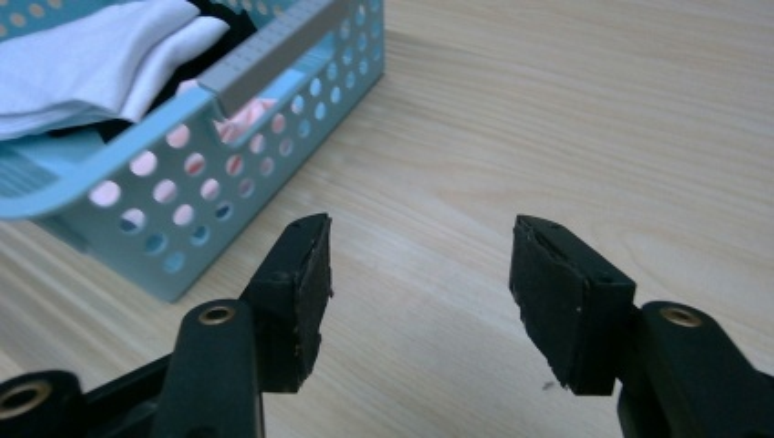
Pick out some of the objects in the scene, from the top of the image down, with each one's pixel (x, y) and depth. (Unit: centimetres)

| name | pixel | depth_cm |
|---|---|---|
| white folded cloth | [112, 62] | 21.4 |
| blue plastic basket | [157, 203] | 14.2 |

